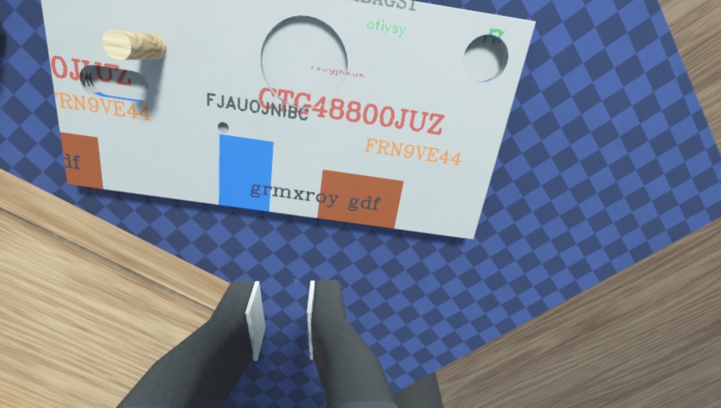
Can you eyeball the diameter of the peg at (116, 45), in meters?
0.010
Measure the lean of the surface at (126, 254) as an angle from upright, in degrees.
0
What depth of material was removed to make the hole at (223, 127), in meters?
0.004
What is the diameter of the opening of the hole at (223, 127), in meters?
0.005
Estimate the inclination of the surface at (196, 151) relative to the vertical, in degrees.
90
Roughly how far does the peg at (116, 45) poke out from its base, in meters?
0.028
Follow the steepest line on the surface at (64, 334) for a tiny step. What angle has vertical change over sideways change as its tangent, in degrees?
0
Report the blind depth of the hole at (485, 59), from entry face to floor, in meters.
0.007
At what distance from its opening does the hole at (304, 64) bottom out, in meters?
0.003
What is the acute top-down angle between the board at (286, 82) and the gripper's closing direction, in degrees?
8
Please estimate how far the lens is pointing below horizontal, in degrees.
69
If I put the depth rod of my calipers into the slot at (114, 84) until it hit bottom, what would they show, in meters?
0.008
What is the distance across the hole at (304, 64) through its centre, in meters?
0.039
